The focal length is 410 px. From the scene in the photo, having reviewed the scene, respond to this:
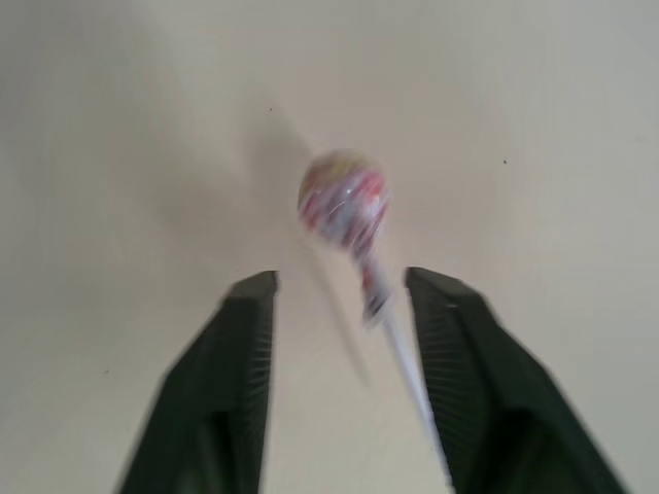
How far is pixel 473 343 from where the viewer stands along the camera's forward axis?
6.6 centimetres

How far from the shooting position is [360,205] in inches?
4.25

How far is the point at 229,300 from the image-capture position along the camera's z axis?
0.08m

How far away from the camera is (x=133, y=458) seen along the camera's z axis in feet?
0.19

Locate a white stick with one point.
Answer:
[408,367]

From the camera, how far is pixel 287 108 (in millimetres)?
136

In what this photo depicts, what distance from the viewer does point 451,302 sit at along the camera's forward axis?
0.07m

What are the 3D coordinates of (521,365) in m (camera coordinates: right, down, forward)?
(0.031, 0.019, 0.063)

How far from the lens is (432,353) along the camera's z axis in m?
0.08

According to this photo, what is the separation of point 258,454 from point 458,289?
0.161 ft

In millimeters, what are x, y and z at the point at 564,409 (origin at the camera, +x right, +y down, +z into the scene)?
(38, 26, 63)

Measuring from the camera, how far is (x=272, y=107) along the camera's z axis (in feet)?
0.45
